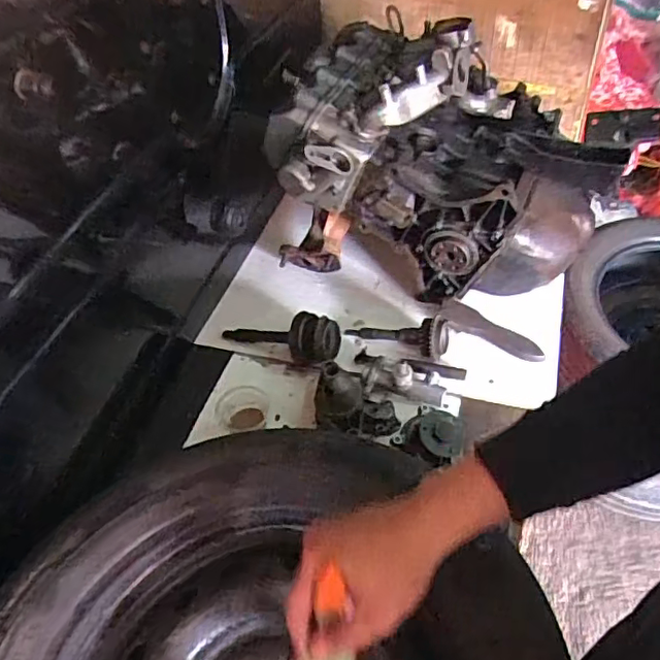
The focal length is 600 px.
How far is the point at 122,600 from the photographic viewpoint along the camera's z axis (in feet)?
1.946

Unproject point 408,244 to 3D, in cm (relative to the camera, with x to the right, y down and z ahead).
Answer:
(12.2, -13.0, 90.4)

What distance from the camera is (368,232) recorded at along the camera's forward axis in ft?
3.086

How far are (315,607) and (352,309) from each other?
603 mm

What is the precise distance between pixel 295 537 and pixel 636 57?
2.060 m

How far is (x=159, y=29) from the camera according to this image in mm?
922

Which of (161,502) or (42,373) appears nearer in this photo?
(161,502)

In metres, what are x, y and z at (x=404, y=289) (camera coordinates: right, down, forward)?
(0.128, -0.068, 1.000)

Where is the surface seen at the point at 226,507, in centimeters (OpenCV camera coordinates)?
(-10.0, 17.7, 61.5)

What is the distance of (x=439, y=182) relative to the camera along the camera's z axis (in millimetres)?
854

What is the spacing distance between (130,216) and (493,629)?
772mm

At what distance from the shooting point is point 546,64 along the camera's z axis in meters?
1.049

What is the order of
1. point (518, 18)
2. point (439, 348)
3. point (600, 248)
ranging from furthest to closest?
point (600, 248) → point (518, 18) → point (439, 348)

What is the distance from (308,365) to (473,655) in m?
0.492

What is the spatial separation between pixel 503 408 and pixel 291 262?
430mm

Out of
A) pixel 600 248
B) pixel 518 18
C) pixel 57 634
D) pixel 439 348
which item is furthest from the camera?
pixel 600 248

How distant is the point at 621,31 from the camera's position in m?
1.994

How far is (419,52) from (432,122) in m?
0.100

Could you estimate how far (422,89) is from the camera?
2.607ft

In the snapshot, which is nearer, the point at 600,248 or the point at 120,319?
the point at 120,319

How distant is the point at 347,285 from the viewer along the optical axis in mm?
1034

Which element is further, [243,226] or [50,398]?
[243,226]

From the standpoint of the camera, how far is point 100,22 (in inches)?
35.65
